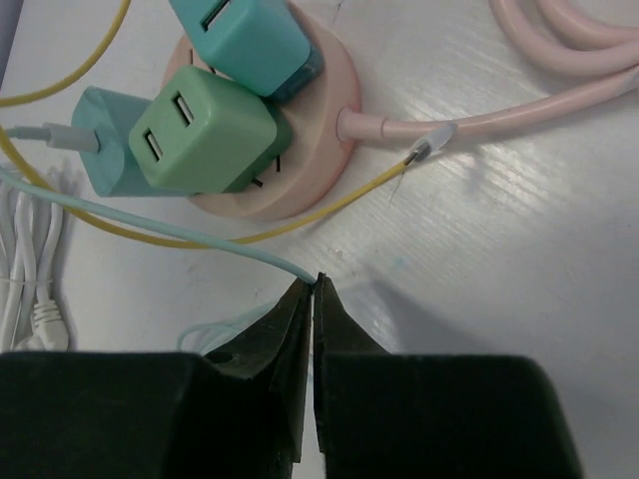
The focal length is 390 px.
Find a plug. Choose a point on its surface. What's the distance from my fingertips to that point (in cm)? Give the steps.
Where the fingertips would meet: at (313, 286), depth ≈ 14.9 cm
Plug: at (207, 137), depth ≈ 12.7 cm
Ahead = object depth - fingertip depth = 12.7 - 14.9 = -2.2 cm
Right of the fingertips ≈ -3.4 cm
Down from the fingertips ≈ -5.1 cm
Total distance = √(ahead² + right² + down²) = √((-2.2)² + (-3.4)² + (-5.1)²) = 6.5 cm
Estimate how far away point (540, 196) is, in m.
0.141
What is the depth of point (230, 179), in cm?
15.5
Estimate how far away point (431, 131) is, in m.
0.149
